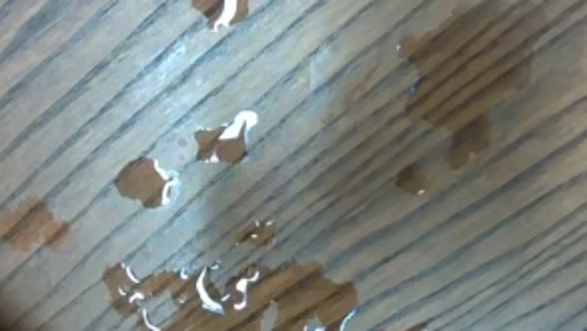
depth at pixel column 163, row 115 ... 210 mm
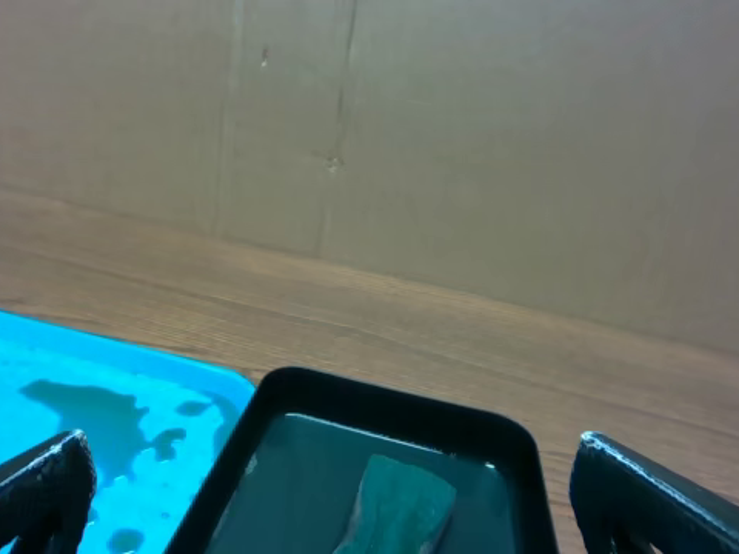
depth at pixel column 638, row 174 ... 557 mm
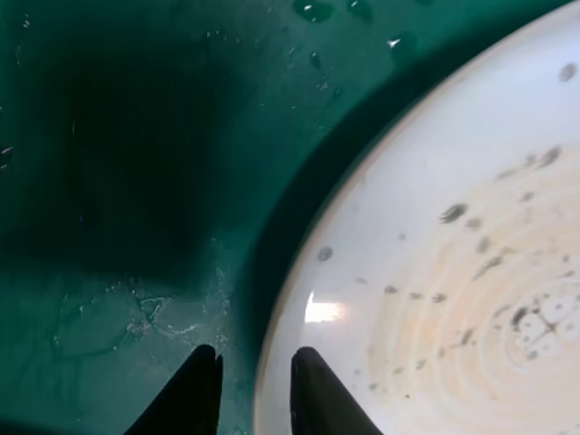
depth at pixel column 90, row 77 ... 86 mm
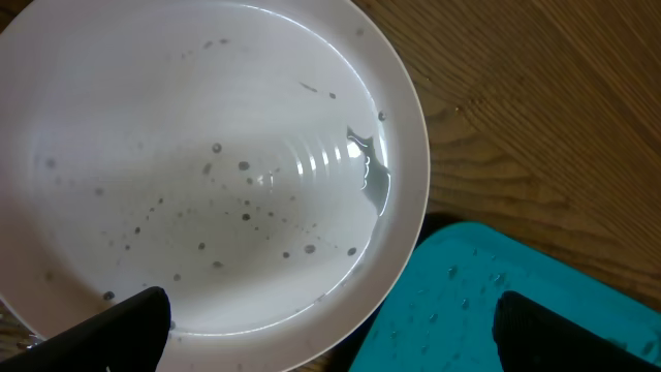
depth at pixel column 270, row 81 ... 165 mm
